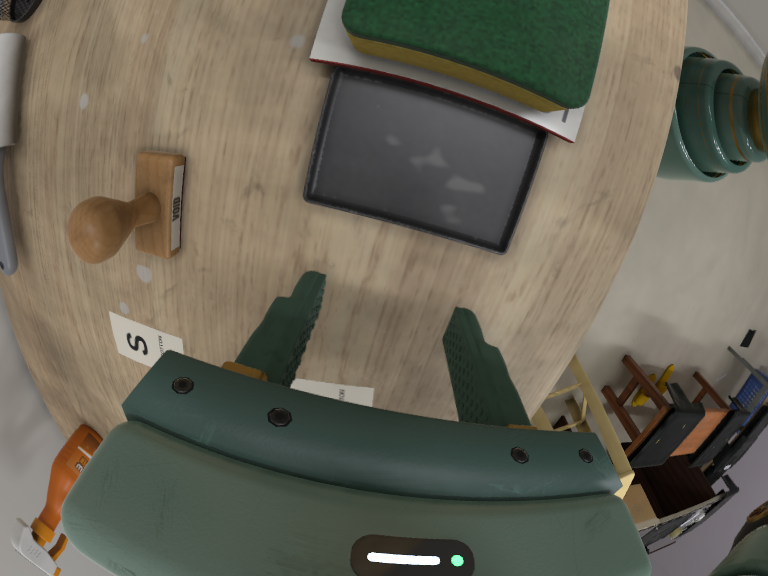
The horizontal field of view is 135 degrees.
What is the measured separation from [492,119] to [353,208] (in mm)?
84

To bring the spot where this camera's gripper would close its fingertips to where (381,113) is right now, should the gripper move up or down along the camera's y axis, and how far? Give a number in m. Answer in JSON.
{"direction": "up", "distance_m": 0.093}

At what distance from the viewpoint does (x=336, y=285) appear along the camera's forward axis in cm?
18.4

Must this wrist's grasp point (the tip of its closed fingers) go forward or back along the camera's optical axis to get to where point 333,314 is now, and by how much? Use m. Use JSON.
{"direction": "forward", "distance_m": 0.040}

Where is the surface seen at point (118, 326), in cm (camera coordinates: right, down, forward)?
(-22.1, 3.2, 20.6)

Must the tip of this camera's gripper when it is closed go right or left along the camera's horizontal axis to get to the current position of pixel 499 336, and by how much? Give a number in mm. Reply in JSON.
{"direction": "right", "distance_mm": 72}

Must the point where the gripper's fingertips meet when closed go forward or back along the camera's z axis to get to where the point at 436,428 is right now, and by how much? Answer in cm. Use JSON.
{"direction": "back", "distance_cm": 9.0}

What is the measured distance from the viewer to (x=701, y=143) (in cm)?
36.9

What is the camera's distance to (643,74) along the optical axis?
0.12 m

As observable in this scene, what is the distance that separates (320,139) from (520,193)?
0.344ft

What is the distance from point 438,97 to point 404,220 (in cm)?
6.5

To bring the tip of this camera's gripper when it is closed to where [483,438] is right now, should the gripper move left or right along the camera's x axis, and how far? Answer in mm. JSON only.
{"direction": "right", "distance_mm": 20}

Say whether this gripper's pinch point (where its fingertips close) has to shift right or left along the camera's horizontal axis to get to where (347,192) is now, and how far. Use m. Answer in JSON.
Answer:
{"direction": "left", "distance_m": 0.020}

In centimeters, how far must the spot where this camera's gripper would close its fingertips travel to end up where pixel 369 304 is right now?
3.8

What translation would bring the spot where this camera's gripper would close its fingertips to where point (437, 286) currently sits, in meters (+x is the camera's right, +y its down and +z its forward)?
(0.029, -0.010, 0.030)

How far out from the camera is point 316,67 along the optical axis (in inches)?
5.24

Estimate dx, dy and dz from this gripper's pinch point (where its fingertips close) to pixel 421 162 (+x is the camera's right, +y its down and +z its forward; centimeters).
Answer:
(1.7, -7.1, -0.2)

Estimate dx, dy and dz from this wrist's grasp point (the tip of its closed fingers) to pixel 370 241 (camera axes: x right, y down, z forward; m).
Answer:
(-0.009, -0.034, 0.020)

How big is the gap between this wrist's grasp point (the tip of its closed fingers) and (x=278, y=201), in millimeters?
81

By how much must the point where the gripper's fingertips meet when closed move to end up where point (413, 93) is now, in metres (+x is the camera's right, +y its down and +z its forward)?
(0.013, -0.103, -0.017)
